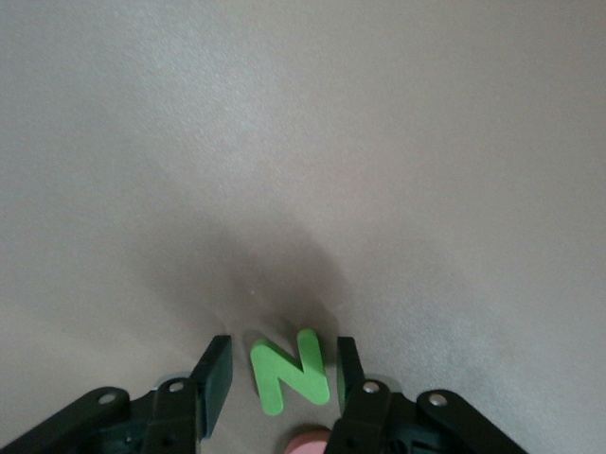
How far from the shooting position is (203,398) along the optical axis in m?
0.121

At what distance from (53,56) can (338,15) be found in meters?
0.116

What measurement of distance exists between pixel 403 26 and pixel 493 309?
0.129 metres

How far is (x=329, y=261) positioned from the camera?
159 mm

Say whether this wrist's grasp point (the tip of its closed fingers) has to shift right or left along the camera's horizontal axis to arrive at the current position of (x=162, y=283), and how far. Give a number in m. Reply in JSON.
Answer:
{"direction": "left", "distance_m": 0.051}

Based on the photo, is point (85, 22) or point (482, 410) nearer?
point (85, 22)

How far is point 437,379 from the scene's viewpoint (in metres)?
0.166

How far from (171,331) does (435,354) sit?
117 millimetres

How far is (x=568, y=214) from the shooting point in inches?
6.37

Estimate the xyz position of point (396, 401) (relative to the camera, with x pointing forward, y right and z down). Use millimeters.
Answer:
(116, 29, 54)

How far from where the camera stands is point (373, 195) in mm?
157

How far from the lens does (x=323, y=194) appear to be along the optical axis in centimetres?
15.6

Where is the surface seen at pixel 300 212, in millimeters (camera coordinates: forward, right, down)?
(156, -2, -8)

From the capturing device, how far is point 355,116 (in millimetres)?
154

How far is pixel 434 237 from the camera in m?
0.160

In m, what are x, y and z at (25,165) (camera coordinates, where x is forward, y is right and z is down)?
(0.149, -0.115, -0.027)

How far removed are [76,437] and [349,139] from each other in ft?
0.440

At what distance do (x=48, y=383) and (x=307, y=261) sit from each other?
0.124 metres

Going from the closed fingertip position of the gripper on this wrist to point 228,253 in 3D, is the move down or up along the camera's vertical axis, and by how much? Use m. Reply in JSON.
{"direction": "up", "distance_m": 0.052}

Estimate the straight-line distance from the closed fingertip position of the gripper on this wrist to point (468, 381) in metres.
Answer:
0.085

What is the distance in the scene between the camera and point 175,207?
15.4 cm

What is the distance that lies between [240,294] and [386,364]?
7.3 centimetres

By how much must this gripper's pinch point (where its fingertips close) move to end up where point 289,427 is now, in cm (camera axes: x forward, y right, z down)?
(0.0, 0.3, 2.7)
